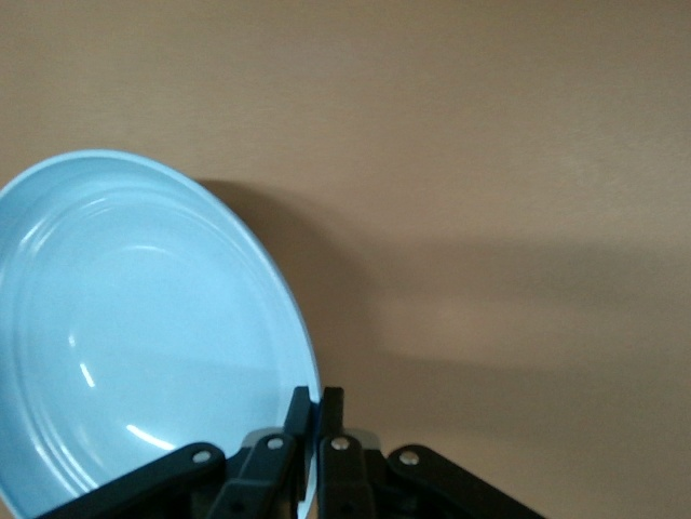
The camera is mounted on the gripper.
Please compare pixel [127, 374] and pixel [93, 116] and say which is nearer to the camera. pixel [127, 374]
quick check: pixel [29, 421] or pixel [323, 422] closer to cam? pixel [323, 422]
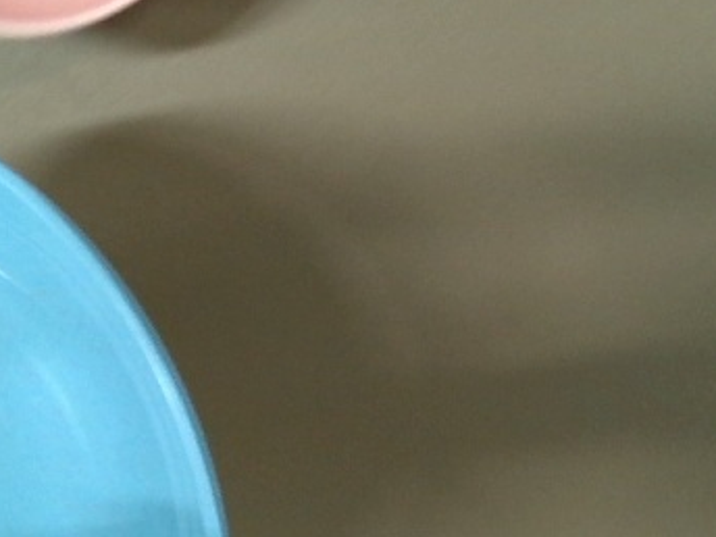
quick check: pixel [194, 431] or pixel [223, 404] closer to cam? pixel [194, 431]
